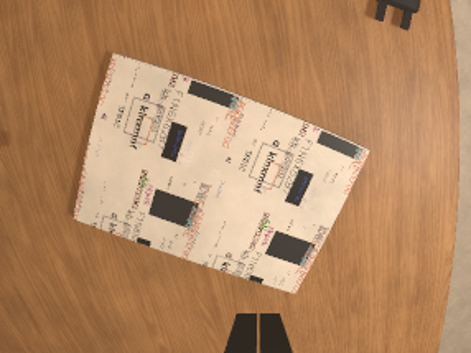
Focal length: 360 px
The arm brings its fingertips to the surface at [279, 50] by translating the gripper 0.016 m right, 0.096 m up and 0.185 m forward.
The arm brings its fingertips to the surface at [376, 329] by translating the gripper 0.130 m right, 0.176 m down and 0.193 m forward.
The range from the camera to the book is 0.283 m.
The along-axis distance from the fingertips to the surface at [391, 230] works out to 0.191 m.
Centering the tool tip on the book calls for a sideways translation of 0.034 m left.
